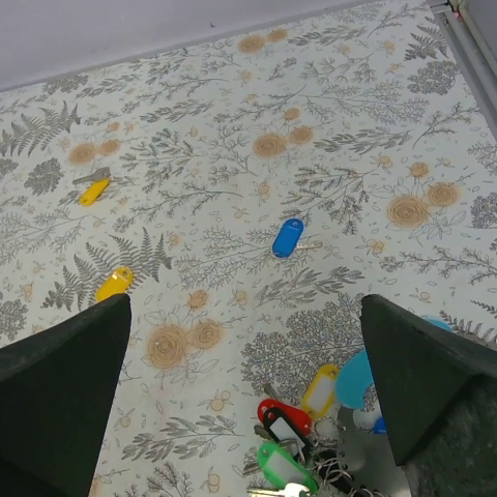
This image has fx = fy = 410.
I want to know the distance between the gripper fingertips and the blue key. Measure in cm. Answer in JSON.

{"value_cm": 28.0}

